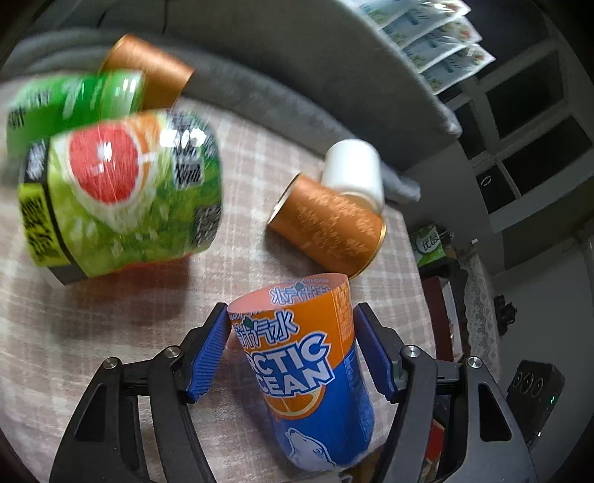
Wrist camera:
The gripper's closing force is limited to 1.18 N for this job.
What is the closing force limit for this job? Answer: 1.18 N
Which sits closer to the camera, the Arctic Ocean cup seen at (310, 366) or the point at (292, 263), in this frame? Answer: Arctic Ocean cup seen at (310, 366)
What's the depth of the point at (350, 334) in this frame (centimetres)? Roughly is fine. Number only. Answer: 10
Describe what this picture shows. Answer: A black gripper is positioned around a printed drink container on a checked cloth, with several other cylindrical items lying nearby and a room visible at the side.
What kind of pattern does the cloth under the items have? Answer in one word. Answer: Checked
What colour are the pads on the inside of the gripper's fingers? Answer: Blue
